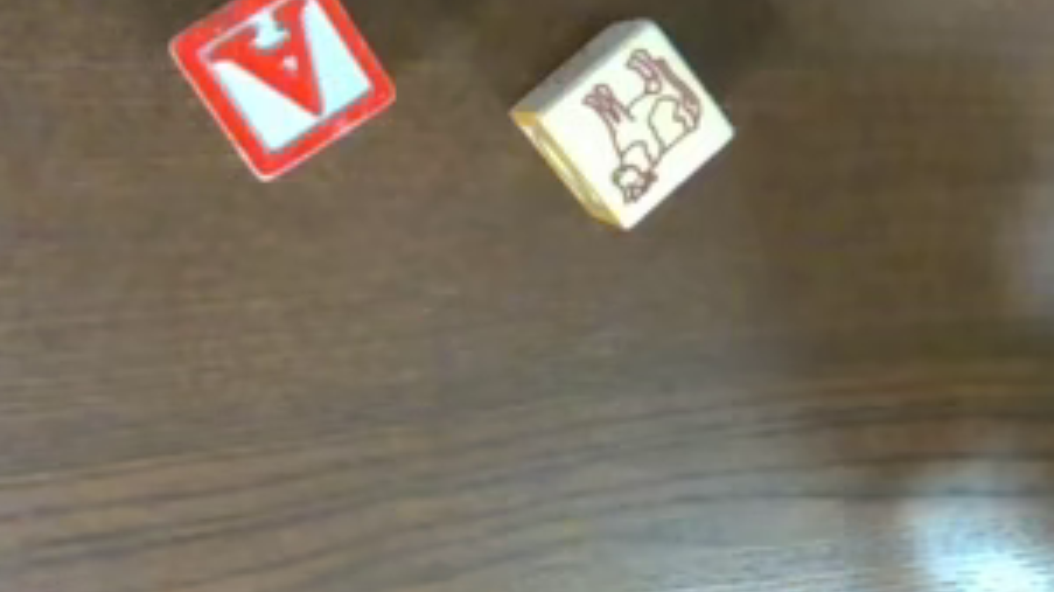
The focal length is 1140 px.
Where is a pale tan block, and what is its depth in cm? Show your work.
Location: (625, 124)
Endpoints: (572, 57), (677, 184)
Size in the image = sqrt((677 - 572)**2 + (184 - 57)**2) = 165 px
Real size ~ 3.3 cm
Distance from the camera = focal length * real size / size in the image = 1140 * 3.3 / 165 = 22.8 cm
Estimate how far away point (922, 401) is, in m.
0.292
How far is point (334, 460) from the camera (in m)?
0.250
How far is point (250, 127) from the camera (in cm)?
20.6
